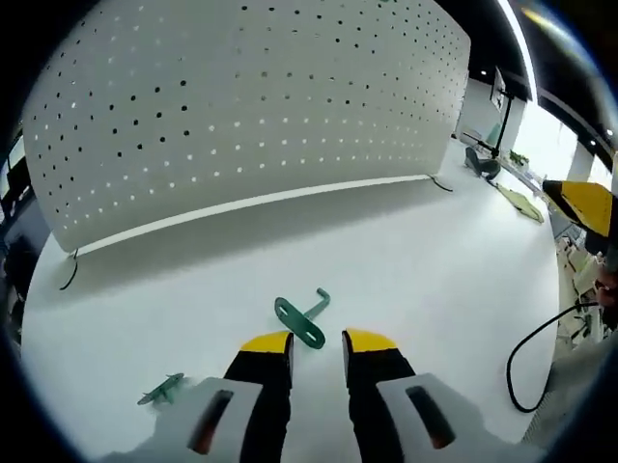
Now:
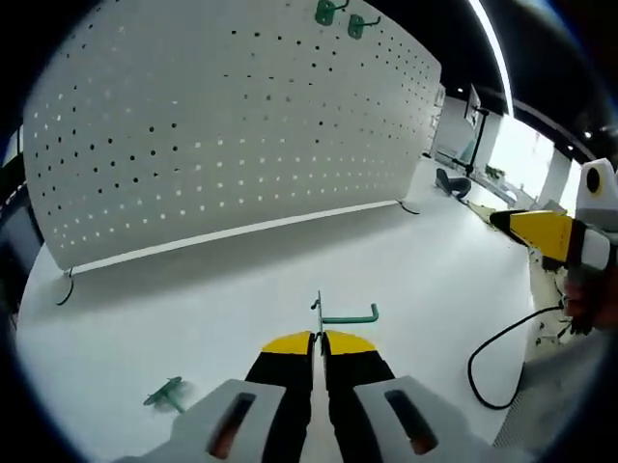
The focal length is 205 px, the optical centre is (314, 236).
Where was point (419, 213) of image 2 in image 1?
[452, 190]
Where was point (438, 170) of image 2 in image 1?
[468, 149]
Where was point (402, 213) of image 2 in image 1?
[434, 189]
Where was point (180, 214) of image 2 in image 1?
[191, 182]
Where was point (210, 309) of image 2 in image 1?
[221, 289]
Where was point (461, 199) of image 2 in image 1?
[490, 181]
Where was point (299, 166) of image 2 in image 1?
[328, 128]
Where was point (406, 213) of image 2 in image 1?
[438, 189]
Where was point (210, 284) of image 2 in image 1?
[223, 259]
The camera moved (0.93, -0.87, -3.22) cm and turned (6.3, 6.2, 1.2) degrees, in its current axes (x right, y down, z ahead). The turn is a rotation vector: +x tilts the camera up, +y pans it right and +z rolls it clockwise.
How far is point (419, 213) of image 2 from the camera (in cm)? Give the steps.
Same point in image 1: (452, 190)
Lens distortion: too large to triangulate
Estimated depth ≈ 44.7 cm
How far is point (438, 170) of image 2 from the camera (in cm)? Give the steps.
Same point in image 1: (468, 149)
Lens distortion: too large to triangulate
Estimated depth ≈ 67.0 cm
